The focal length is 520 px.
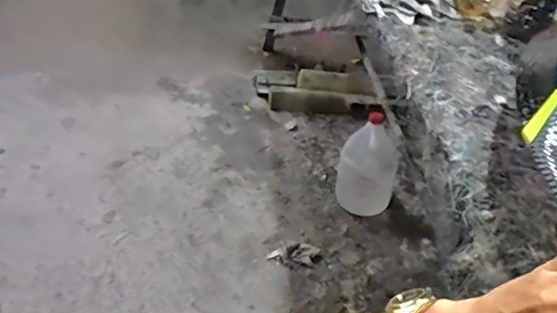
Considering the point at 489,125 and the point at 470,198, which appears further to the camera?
the point at 489,125

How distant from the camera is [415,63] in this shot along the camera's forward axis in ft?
2.552

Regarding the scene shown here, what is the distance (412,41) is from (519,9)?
0.246 m

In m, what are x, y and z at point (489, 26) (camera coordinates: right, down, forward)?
(0.407, -0.250, 1.010)

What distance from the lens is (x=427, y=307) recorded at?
38.5cm

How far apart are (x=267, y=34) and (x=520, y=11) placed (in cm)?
169.2

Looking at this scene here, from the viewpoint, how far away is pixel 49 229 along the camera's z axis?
4.911 feet

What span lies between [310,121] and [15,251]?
1140mm

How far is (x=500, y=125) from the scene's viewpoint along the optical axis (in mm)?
642

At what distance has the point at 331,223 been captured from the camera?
1.607 metres

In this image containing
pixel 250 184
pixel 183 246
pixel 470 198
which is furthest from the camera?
pixel 250 184

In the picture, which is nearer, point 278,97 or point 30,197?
point 30,197

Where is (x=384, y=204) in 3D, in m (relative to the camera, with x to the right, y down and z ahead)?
(0.324, 0.147, 1.603)

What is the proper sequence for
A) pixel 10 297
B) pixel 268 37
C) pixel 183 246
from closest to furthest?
pixel 10 297 < pixel 183 246 < pixel 268 37

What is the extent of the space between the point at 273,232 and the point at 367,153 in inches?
14.26

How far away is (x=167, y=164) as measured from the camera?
1739mm

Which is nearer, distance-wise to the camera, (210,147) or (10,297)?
(10,297)

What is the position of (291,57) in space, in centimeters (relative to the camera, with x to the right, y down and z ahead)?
(6.3, -49.4, 260.7)

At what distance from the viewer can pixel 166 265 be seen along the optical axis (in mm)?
1459

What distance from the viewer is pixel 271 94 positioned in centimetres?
218.5

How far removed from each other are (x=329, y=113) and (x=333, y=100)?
0.205ft

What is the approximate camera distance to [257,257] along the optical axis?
4.794 ft

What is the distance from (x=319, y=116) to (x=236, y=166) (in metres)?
0.472
